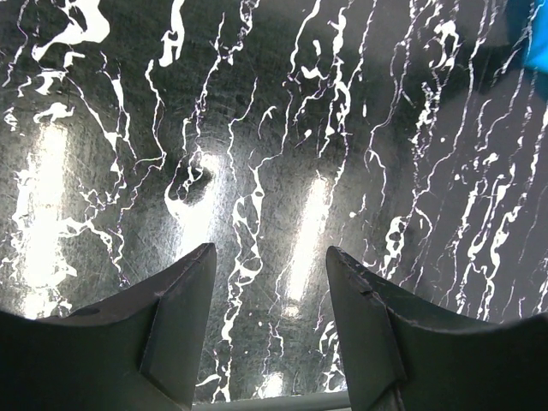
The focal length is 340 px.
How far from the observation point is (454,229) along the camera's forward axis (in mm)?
376

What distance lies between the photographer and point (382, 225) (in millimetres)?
334

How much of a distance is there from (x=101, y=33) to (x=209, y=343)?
0.817 feet

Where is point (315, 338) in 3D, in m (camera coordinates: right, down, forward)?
(0.040, 0.131, 0.335)

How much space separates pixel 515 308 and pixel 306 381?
325 millimetres

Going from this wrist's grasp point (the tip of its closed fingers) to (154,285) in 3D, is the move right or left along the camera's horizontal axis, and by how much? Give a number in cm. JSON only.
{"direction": "left", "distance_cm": 3.2}

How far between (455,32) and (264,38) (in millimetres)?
196

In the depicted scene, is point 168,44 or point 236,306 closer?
point 168,44

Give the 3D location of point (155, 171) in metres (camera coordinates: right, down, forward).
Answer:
(-0.087, -0.027, 0.242)

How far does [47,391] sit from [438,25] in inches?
14.70

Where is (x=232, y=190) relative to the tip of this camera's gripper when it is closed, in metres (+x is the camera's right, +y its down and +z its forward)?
(-0.032, -0.034, 0.118)

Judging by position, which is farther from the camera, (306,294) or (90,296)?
(306,294)

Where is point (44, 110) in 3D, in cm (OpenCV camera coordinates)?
(-14.6, -6.2, 20.8)

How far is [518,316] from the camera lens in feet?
1.530

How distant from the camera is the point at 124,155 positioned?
23.1 cm

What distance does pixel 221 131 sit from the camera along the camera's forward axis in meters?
0.253

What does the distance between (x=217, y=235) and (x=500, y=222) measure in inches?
13.72

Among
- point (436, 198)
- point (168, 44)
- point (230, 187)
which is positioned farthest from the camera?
point (436, 198)

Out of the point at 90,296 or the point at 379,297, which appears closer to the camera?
the point at 379,297

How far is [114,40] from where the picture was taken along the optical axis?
0.701 feet

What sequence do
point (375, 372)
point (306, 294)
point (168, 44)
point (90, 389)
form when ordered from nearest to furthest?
1. point (90, 389)
2. point (375, 372)
3. point (168, 44)
4. point (306, 294)

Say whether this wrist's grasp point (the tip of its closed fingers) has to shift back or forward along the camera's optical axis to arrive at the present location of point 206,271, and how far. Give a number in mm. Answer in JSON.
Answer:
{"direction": "back", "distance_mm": 19}

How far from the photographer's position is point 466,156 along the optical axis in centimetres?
35.7

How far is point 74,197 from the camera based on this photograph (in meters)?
0.225

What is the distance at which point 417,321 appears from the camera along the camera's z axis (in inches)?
2.64

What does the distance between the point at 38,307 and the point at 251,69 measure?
23.0 centimetres

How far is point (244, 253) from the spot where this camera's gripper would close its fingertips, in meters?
0.138
